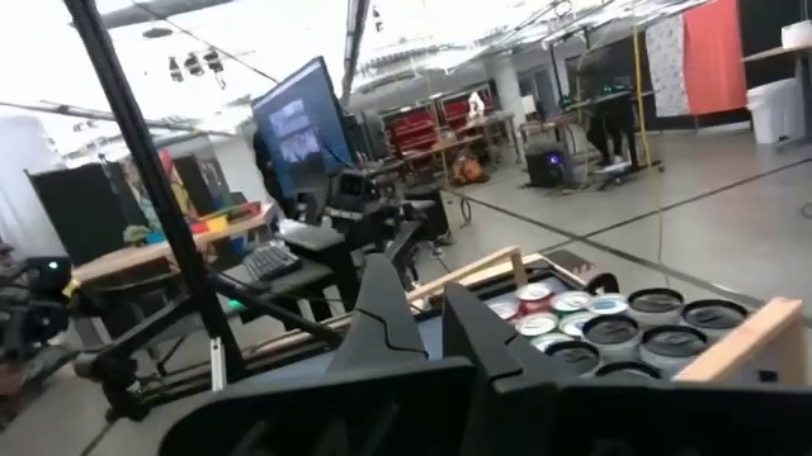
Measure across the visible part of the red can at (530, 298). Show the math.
Physical size ≈ 4.7 cm
Opposite edges: (519, 301), (551, 294)
Size in pixels = √((551 - 519)² + (301 - 294)²) = 33 px
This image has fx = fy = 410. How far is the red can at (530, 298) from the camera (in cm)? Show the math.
Distance from the camera = focal length × physical size / size in pixels = 410 × 4.7 / 33 = 58.4 cm
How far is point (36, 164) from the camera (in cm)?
418.0
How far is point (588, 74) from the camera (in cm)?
480.2
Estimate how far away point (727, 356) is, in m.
0.313
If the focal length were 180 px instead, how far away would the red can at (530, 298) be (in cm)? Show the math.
Distance from the camera = focal length × physical size / size in pixels = 180 × 4.7 / 33 = 25.6 cm
